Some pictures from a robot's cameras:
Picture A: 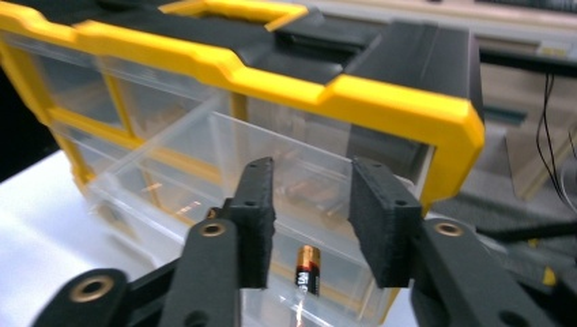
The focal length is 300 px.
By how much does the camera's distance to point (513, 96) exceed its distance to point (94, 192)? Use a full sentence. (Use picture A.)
The additional distance from the camera to point (513, 96), beyond point (94, 192), is 1.115 metres.
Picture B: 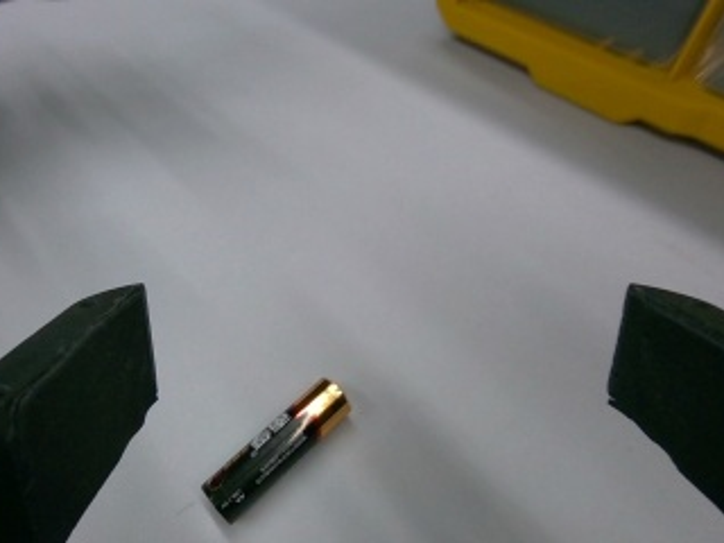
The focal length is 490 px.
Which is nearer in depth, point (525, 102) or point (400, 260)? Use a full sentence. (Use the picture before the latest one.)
Between point (525, 102) and point (400, 260), the one closer to the camera is point (400, 260).
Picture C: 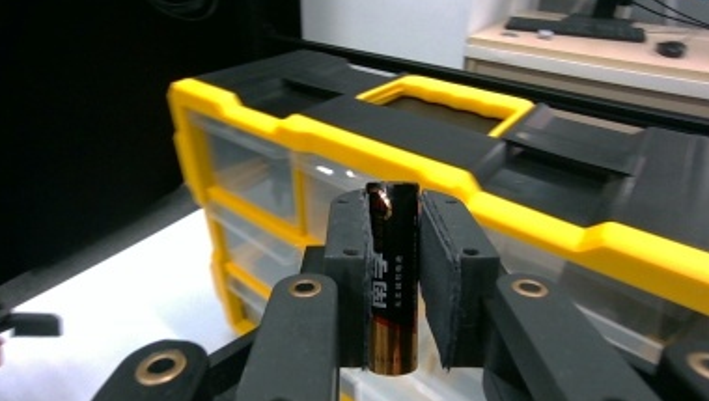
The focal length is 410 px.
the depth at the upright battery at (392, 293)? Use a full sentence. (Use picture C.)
The estimated depth of the upright battery at (392, 293) from the camera is 0.106 metres.
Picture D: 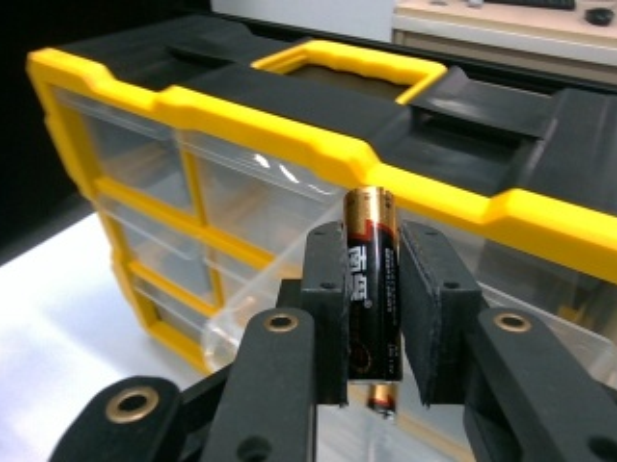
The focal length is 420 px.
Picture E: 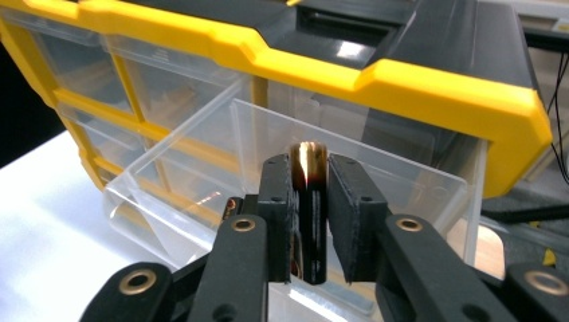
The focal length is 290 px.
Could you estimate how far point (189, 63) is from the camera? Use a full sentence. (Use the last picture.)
In camera coordinates, point (189, 63) has a depth of 0.173 metres.
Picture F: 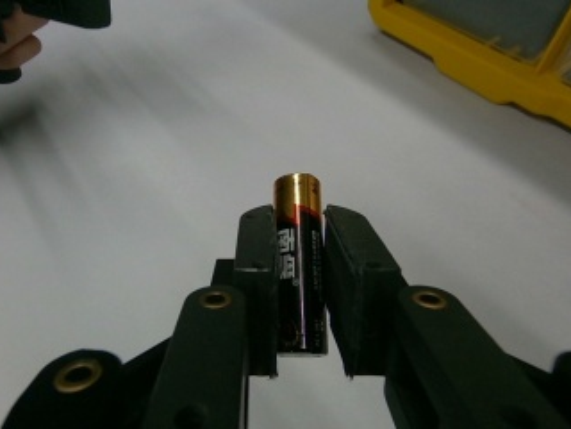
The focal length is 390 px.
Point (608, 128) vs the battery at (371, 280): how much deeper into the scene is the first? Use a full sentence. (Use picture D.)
Point (608, 128) sits deeper in the scene than the battery at (371, 280), by 0.093 metres.
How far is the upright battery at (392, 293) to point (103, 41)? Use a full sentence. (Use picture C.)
The estimated distance from point (103, 41) to the upright battery at (392, 293) is 1.449 metres.
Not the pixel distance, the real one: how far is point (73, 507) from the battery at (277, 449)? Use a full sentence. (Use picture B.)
The Euclidean distance from point (73, 507) to the battery at (277, 449) measures 0.079 metres.
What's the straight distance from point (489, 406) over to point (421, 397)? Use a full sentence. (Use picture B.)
The direct distance between point (489, 406) and point (421, 397) works out to 0.022 metres.
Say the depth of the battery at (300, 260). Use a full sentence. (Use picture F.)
The battery at (300, 260) has a depth from the camera of 0.097 metres.
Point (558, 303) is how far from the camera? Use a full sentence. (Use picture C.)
Along the camera's viewing axis, point (558, 303) is 0.066 metres out.
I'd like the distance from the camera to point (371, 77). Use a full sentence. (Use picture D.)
The depth of point (371, 77) is 0.296 metres.
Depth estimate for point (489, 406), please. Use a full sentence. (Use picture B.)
From where the picture was taken, point (489, 406) is about 0.162 metres away.
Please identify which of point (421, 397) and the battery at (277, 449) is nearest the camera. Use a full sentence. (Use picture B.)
Of the two, point (421, 397) and the battery at (277, 449), the one nearest the camera is the battery at (277, 449).
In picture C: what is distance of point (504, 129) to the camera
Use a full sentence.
From the look of it, point (504, 129) is 0.257 metres from the camera.
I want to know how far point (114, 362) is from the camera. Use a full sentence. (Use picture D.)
The estimated depth of point (114, 362) from the camera is 0.469 metres.
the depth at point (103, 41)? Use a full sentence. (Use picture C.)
The distance from the camera to point (103, 41) comes out to 1.226 metres.
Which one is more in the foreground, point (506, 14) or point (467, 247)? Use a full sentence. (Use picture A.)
In the comparison between point (506, 14) and point (467, 247), the closer to the camera is point (467, 247).
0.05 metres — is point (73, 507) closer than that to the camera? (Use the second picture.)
no
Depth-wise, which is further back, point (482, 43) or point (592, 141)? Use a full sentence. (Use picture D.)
Given point (482, 43) and point (592, 141), the farther one from the lens is point (482, 43).
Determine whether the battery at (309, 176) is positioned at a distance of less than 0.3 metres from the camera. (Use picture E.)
yes
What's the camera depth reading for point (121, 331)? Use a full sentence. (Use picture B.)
Point (121, 331) sits 0.078 metres from the camera.
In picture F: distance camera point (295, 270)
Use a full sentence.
The image puts point (295, 270) at a depth of 0.096 metres.
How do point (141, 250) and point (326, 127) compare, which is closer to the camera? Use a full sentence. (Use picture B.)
Of point (141, 250) and point (326, 127), the lower depth value goes to point (141, 250).
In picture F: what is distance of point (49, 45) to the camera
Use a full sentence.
The distance between the lens and point (49, 45) is 0.351 metres.
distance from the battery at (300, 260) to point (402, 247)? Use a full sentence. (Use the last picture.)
The actual distance between the battery at (300, 260) and point (402, 247) is close to 0.125 metres.
